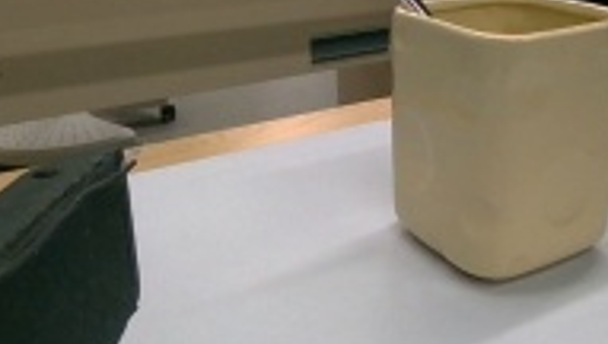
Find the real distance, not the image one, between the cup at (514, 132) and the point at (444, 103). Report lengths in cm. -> About 3.2 centimeters.
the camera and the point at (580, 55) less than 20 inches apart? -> yes
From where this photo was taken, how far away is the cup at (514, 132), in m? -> Estimated at 0.258 meters.
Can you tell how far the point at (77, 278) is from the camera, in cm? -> It's about 8.3 centimeters away.
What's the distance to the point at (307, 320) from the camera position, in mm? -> Estimated at 282 millimeters.
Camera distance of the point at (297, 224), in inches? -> The camera is 14.0 inches from the point at (297, 224).
